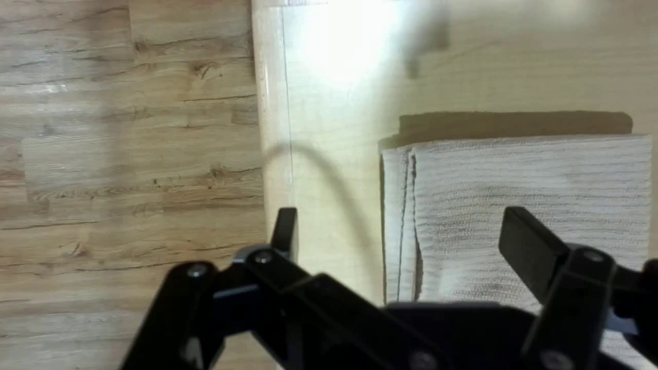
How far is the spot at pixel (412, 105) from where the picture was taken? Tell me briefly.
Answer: Roughly 27.6 cm.
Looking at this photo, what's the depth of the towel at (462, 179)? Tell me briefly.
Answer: Around 27.1 cm.
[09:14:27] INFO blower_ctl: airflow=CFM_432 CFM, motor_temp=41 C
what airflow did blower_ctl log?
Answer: CFM_432 CFM
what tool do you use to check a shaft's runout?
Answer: a dial indicator
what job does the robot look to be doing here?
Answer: probably folding or handling a cloth
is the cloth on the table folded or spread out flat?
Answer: folded
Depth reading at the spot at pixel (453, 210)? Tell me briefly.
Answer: It's roughly 27.3 cm from the lens.
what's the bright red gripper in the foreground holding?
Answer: The gripper is black, not red, and it doesn't appear to be holding anything.
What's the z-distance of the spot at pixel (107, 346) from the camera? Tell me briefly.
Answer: Roughly 106.1 cm.
